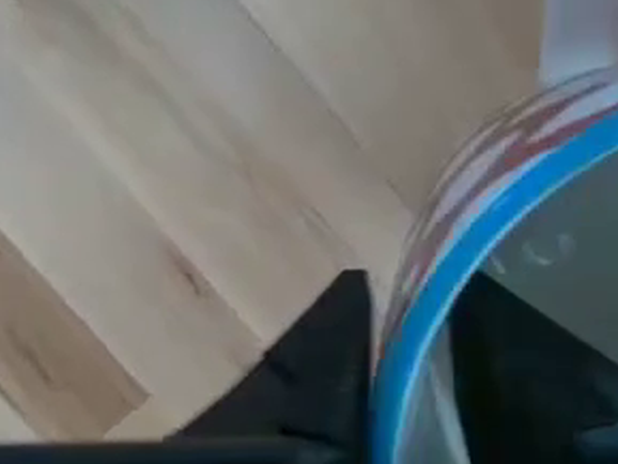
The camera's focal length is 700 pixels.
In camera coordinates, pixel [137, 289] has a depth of 9.3 inches.
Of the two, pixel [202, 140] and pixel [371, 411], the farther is pixel [202, 140].
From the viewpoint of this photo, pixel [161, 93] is 8.5 inches away.
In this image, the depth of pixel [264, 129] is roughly 8.5 inches.
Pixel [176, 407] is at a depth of 9.7 inches.
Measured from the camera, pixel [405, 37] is 6.3 inches away.
